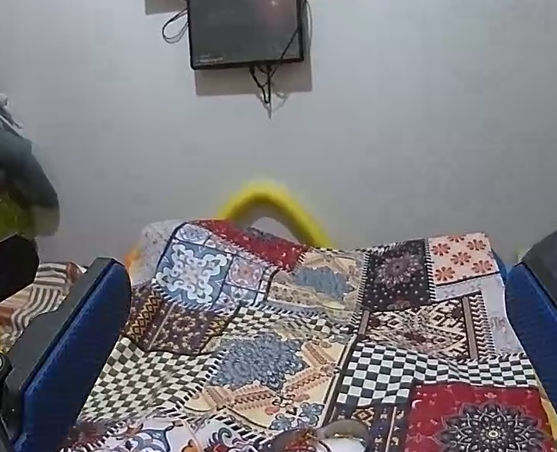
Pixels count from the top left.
### Does the surface at 447,361 fall at a range of less than 1 metre from the camera?
Yes.

### What is the distance between the surface at 78,183 and the surface at 317,437, measured point to point? In m, please. Roughly is fine.
1.7 metres.

### Measure the straight-line distance from the surface at 127,206 to the surface at 270,357. In m, please. Roughly is fine.
1.4 metres.

### Give an estimate of the distance between the surface at 441,41 and the surface at 447,361. In m, please. Roughly is fine.
1.2 metres.

### Please compare the surface at 270,357 and the surface at 317,437 and say which is nearer to the camera.
The surface at 317,437.

### please estimate depth for the surface at 127,206
In m, please. Roughly is fine.
1.8 metres.

### quick q: the surface at 441,41 under 1.9 metres from the cam?
Yes.

